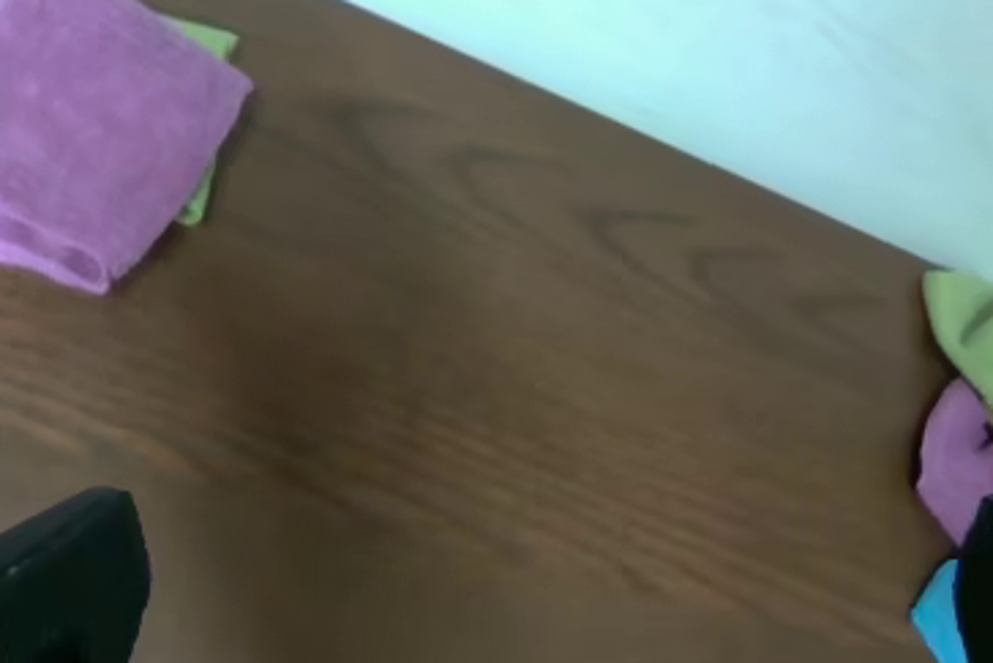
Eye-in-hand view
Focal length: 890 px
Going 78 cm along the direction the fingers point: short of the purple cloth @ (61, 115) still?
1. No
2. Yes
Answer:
1
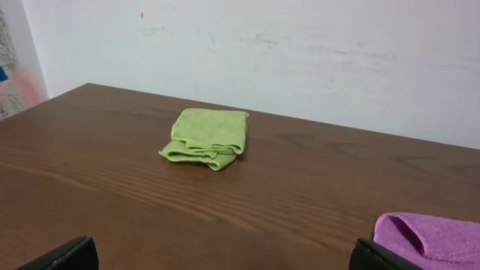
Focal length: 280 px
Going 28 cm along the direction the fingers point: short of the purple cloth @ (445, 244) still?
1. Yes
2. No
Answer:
2
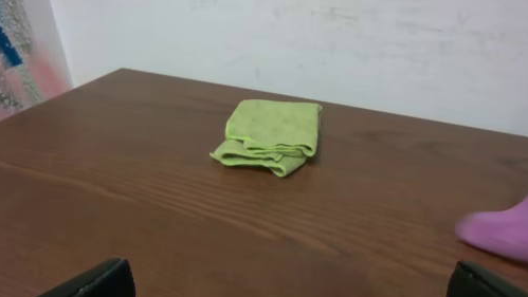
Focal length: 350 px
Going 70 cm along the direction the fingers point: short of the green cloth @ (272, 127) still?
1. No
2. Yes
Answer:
1
